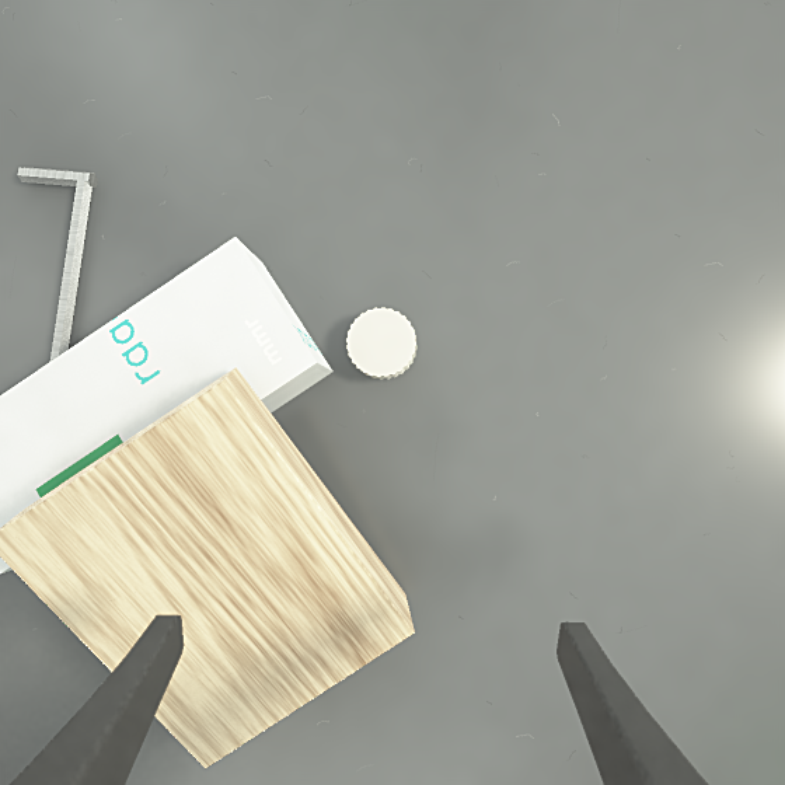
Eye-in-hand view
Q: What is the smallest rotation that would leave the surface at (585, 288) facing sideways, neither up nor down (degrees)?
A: 90
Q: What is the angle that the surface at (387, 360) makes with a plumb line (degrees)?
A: 90
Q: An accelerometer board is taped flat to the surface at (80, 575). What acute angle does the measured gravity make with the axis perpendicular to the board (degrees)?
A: 19
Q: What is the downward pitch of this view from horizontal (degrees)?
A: 84
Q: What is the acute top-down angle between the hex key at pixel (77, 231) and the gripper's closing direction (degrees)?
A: 85
